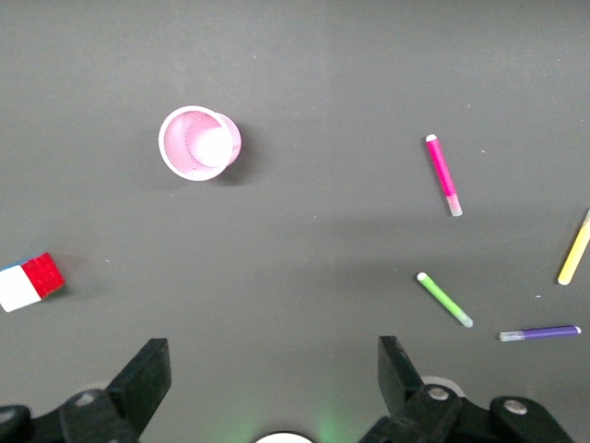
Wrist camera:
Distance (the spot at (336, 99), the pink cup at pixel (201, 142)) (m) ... 0.21
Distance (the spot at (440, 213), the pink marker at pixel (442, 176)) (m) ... 0.06
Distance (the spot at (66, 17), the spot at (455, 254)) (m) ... 0.67
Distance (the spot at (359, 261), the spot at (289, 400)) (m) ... 0.30
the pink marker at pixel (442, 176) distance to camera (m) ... 0.54
